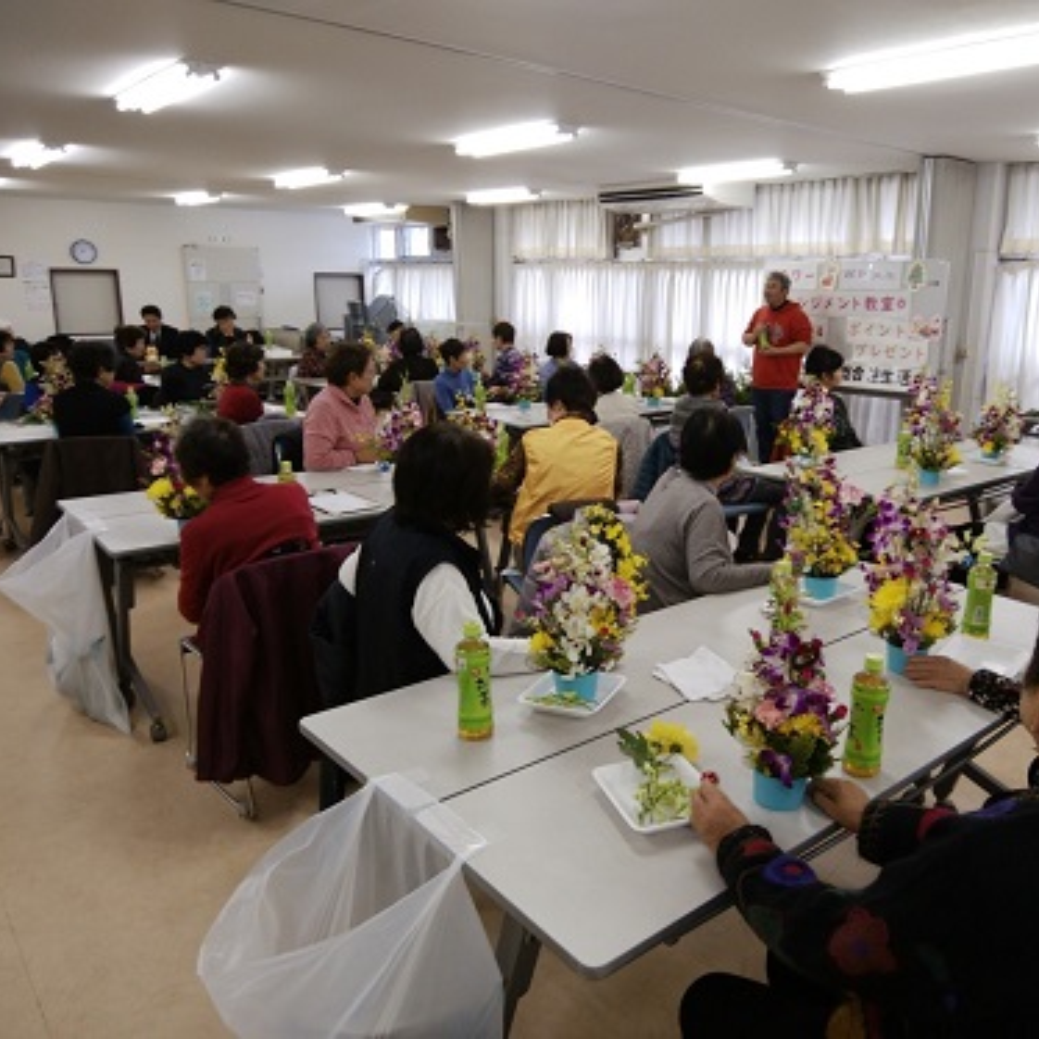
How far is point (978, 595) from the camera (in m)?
2.31
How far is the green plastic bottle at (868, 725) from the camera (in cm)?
161.2
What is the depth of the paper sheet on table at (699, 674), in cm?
201.6
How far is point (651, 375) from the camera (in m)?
7.22
